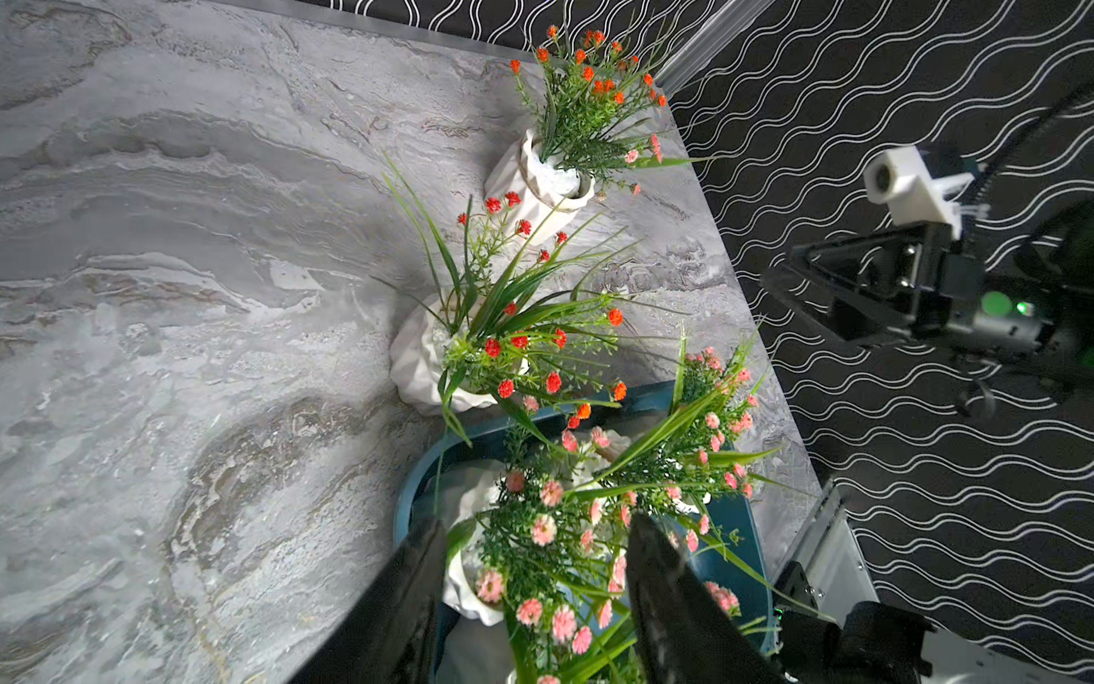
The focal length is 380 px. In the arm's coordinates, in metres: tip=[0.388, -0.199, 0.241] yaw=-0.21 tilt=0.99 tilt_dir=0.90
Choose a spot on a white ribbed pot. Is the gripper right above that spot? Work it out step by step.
White ribbed pot: pixel (518, 176)
Where the gripper would land: (364, 507)
Gap right in the picture ≈ 0.081 m
Gap up in the picture ≈ 0.262 m
Picture right, in the arm's axes = (cos(yaw), sin(yaw)) = (cos(-0.21), sin(-0.21)) = (0.978, -0.208)
Picture up, in the arm's axes = (-sin(yaw), cos(yaw)) = (0.208, 0.978)
Move = gap right × picture right + gap up × picture up = 0.081 × (0.978, -0.208) + 0.262 × (0.208, 0.978) = (0.134, 0.239) m
Goal = tip + move = (0.388, -0.199) + (0.134, 0.239) = (0.522, 0.040) m
Distance to move = √(0.134² + 0.239²) = 0.274 m
Lined up (within 0.02 m)? 0.274 ≥ 0.02, so no
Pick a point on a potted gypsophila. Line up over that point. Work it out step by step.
Potted gypsophila: pixel (583, 143)
Where the gripper would land: (364, 507)
Gap right in the picture ≈ 0.116 m
Gap up in the picture ≈ 0.274 m
Picture right, in the arm's axes = (cos(yaw), sin(yaw)) = (cos(-0.21), sin(-0.21)) = (0.978, -0.208)
Picture up, in the arm's axes = (-sin(yaw), cos(yaw)) = (0.208, 0.978)
Move = gap right × picture right + gap up × picture up = 0.116 × (0.978, -0.208) + 0.274 × (0.208, 0.978) = (0.170, 0.244) m
Goal = tip + move = (0.388, -0.199) + (0.170, 0.244) = (0.558, 0.045) m
Distance to move = √(0.170² + 0.244²) = 0.297 m
Lined up already (within 0.02 m)? 0.297 ≥ 0.02, so no
